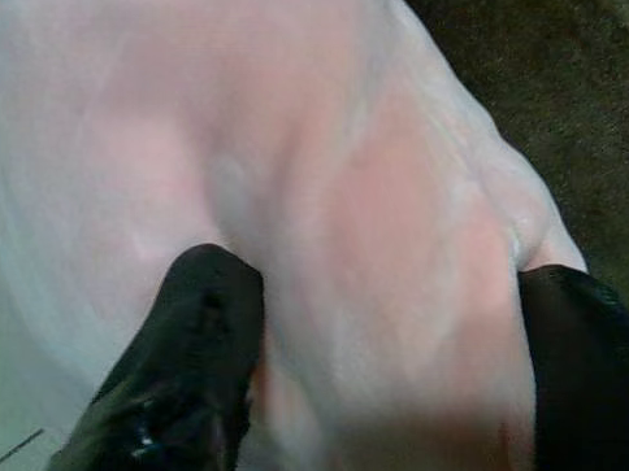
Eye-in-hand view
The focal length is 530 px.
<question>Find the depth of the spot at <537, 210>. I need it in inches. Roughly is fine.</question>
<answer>Approximately 4 in.</answer>
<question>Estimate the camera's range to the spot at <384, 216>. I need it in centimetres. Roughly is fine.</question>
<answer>Roughly 8 cm.</answer>
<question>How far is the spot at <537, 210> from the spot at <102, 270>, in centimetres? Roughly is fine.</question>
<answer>Best guess: 9 cm.</answer>
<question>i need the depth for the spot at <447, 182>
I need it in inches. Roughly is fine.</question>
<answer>The depth is 3 in.</answer>
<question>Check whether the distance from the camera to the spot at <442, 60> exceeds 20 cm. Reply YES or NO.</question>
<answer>NO.</answer>
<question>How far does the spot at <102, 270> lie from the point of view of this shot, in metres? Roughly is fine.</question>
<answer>Somewhere near 0.11 m.</answer>
